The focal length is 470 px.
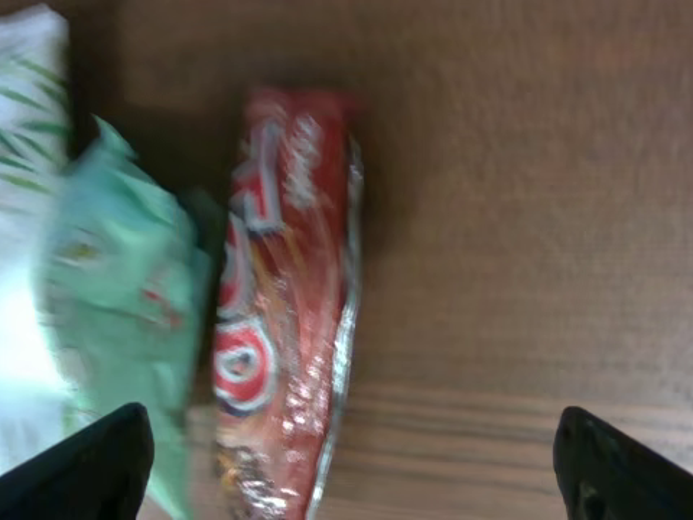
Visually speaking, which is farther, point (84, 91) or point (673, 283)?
point (84, 91)

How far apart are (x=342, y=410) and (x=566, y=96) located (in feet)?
0.435

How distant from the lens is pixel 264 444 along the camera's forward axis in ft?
0.503

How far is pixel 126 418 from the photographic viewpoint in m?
0.087

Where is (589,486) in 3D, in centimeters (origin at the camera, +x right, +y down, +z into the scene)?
(4.3, 4.0, 8.1)

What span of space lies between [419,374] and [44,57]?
17.3 centimetres

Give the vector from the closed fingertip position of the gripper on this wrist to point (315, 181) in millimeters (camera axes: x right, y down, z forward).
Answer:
(-9, -57, 37)

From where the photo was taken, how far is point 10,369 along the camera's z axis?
179 millimetres

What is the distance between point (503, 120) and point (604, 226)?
4.5 centimetres

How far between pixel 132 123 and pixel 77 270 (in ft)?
0.251

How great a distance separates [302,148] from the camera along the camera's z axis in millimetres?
130

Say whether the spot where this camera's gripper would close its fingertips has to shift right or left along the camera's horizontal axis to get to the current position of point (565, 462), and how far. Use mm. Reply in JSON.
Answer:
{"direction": "right", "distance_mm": 42}

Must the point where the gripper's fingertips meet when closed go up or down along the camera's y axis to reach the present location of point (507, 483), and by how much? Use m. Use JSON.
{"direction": "down", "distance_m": 0.045}

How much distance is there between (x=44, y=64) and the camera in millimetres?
163

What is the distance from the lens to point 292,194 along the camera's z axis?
5.18 inches

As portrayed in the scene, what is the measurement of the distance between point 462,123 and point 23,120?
15.0 cm

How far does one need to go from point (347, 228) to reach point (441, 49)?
0.211 ft

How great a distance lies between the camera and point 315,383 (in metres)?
0.155

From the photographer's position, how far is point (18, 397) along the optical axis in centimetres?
18.1

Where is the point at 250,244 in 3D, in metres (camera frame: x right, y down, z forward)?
(-0.027, -0.004, 0.135)

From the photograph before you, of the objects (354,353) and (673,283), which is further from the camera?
(354,353)

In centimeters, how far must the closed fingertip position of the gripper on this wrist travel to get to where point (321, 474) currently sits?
7.9

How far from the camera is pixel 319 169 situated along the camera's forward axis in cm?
13.1

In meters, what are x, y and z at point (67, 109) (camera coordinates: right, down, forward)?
(-0.113, -0.061, 0.188)

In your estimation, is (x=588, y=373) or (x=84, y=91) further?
(x=84, y=91)
